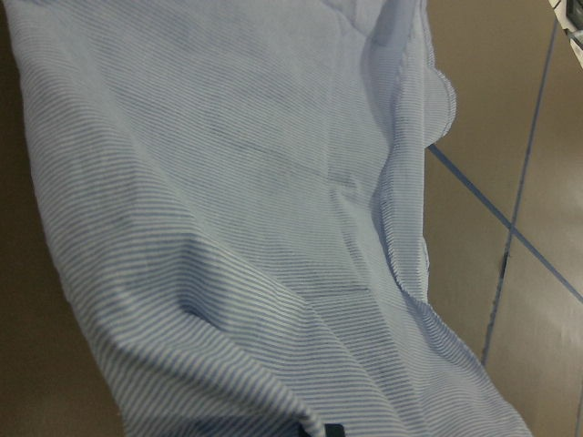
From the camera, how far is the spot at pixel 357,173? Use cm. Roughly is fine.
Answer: approx. 36 centimeters
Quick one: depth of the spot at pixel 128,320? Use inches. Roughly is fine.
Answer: approx. 6 inches
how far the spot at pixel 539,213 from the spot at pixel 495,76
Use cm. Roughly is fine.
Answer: approx. 23 centimeters
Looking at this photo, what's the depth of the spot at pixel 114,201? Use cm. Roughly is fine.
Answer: approx. 17 centimeters
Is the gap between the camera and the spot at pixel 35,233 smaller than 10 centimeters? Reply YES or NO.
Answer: NO
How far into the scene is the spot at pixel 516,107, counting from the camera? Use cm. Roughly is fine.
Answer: approx. 61 centimeters
